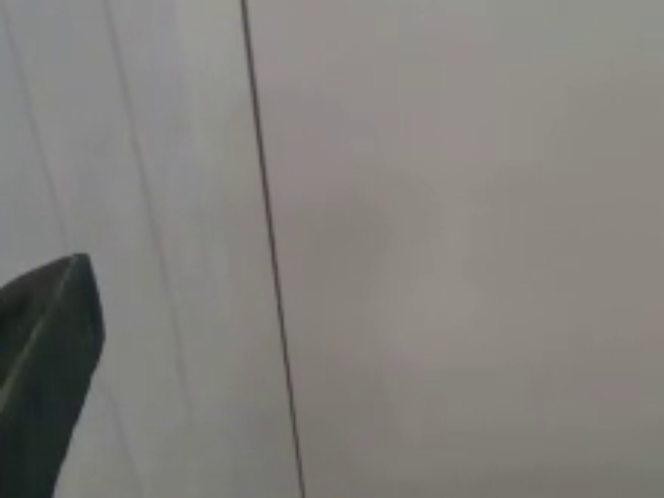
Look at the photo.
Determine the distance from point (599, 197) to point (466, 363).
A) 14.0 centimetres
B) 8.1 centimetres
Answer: A
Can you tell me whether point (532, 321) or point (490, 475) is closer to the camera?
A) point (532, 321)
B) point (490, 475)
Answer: A
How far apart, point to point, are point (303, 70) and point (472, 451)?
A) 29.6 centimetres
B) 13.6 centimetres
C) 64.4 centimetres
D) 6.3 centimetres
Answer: A
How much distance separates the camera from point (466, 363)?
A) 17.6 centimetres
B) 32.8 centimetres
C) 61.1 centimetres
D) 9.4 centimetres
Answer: C
